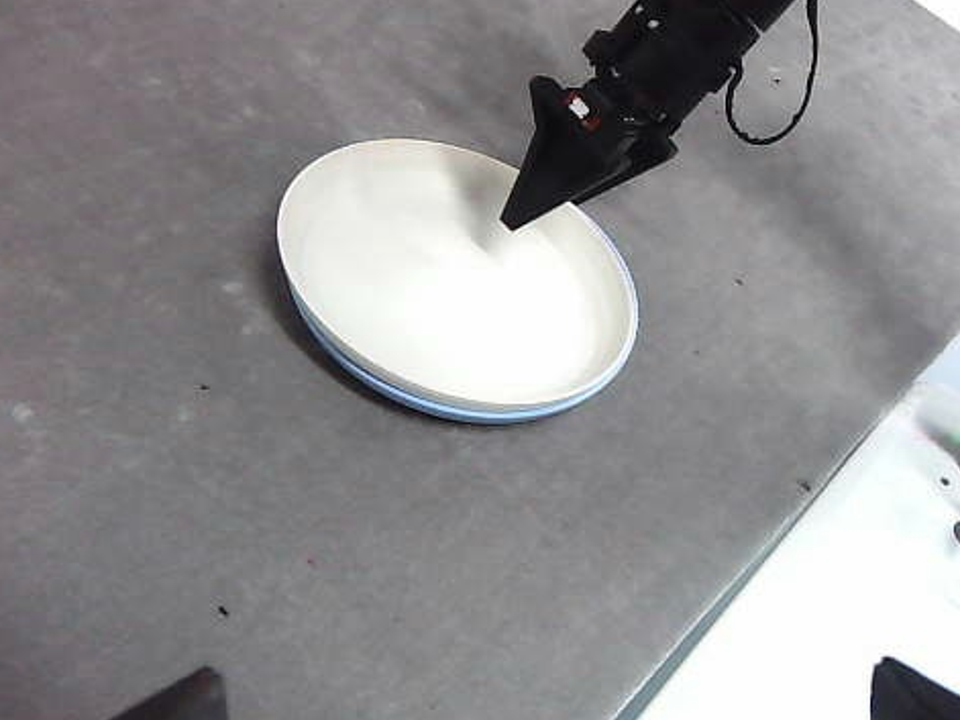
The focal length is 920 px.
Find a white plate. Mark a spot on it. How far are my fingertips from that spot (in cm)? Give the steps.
Where the fingertips would meet: at (559, 688), depth ≈ 12.3 cm
White plate: at (469, 313), depth ≈ 52.6 cm
Forward = object depth - fingertip depth = 52.6 - 12.3 = 40.3 cm
Right of the fingertips ≈ -4.8 cm
Down from the fingertips ≈ -11.7 cm
Distance = sqrt(forward^2 + right^2 + down^2) = sqrt(40.3^2 + (-4.8)^2 + (-11.7)^2) = 42.2 cm
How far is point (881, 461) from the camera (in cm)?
55.6
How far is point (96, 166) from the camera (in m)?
0.52
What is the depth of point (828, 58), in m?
0.82
